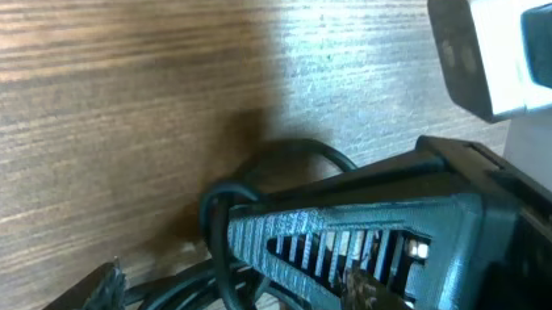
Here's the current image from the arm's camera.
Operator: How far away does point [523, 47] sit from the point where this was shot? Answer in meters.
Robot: Close to 0.123 meters.
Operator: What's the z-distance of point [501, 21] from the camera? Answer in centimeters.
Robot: Maybe 12.2 centimeters.
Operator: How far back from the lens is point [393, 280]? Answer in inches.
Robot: About 5.6 inches from the camera.
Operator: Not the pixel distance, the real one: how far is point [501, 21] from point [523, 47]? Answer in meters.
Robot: The distance is about 0.010 meters.
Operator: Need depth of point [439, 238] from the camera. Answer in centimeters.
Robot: Maybe 13.1 centimeters.
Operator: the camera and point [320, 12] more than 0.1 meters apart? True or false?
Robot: true
